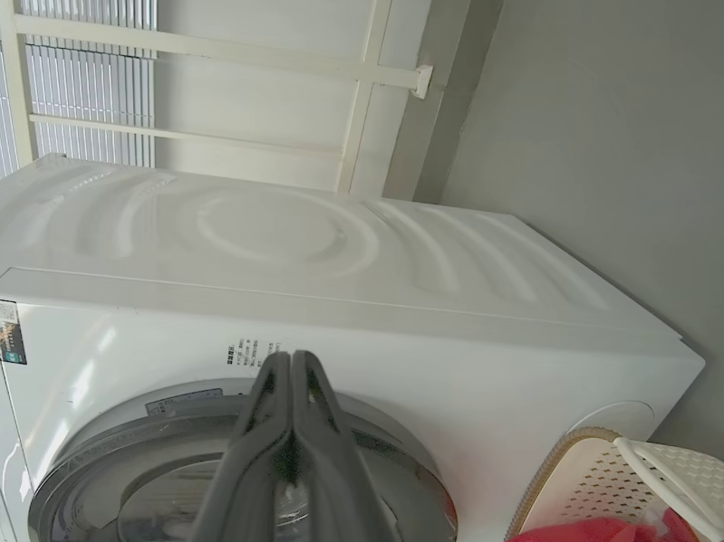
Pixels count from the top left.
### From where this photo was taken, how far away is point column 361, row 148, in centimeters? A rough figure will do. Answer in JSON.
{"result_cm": 123}

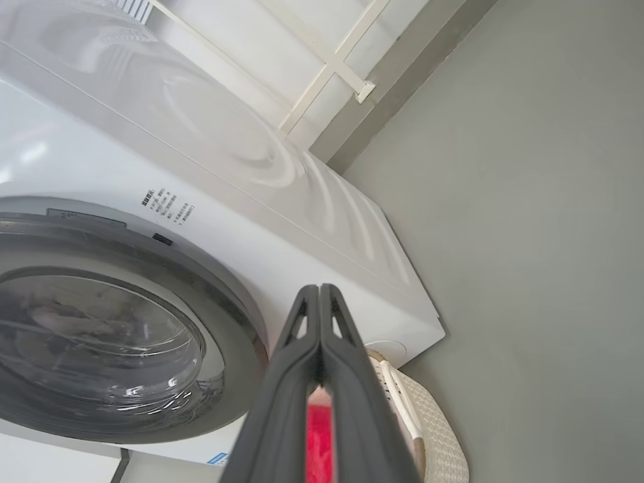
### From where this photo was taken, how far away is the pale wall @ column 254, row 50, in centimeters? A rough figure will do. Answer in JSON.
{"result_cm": 105}

